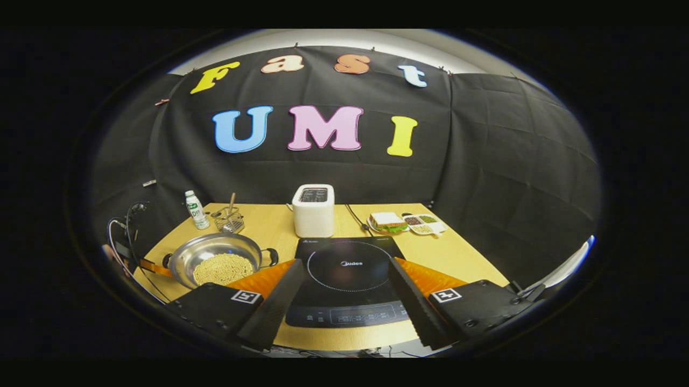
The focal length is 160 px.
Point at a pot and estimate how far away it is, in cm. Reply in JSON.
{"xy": [213, 241], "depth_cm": 37.1}
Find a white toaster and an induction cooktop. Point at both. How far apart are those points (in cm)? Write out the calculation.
White toaster: pixel (314, 196), depth ≈ 51.7 cm
Induction cooktop: pixel (345, 299), depth ≈ 26.7 cm
Offset in the image plane ≈ 25.9 cm
Depth offset = 51.7 - 26.7 = 25.0 cm
Straight-line distance = sqrt(offset in the image plane^2 + depth offset^2) = sqrt(25.9^2 + 25.0^2) = 36.0 cm
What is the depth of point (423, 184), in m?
1.001
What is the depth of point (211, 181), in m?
0.709
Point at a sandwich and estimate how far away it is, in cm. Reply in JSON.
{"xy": [386, 222], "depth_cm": 55.6}
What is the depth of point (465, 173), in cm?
81.8
